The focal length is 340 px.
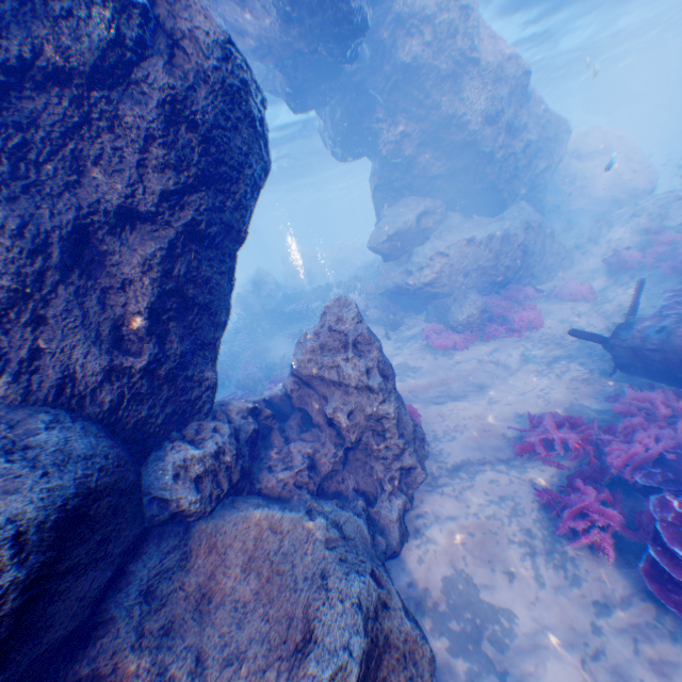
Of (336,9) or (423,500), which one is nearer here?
(423,500)

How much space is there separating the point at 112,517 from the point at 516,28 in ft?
93.3

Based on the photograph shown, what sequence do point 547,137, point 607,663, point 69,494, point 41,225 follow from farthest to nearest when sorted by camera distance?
point 547,137
point 607,663
point 41,225
point 69,494

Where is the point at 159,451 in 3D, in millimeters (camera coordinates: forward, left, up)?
(4527, 2412, -1464)

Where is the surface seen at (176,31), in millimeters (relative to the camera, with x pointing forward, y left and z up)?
(4027, 1944, 3656)

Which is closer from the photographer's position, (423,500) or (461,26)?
(423,500)

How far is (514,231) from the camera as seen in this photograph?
13977 millimetres

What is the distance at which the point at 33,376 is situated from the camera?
11.7 ft

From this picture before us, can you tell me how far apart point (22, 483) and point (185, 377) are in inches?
95.6

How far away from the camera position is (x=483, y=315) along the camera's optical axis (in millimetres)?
13031

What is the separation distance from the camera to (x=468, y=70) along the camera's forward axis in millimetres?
12273

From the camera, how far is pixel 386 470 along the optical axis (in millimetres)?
6461

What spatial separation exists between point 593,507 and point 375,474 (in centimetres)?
361

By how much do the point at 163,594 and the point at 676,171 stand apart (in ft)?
176

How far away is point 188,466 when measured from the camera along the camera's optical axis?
4.38 metres

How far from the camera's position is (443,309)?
1407cm

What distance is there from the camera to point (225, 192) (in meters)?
5.09

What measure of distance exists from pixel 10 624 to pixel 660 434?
29.3ft

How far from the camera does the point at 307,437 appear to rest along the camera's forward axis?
6824mm

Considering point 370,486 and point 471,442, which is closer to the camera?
point 370,486

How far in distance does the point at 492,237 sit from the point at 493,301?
8.49ft

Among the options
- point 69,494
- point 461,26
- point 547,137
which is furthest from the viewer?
point 547,137

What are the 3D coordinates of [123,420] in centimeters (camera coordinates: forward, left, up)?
(422, 270, -98)
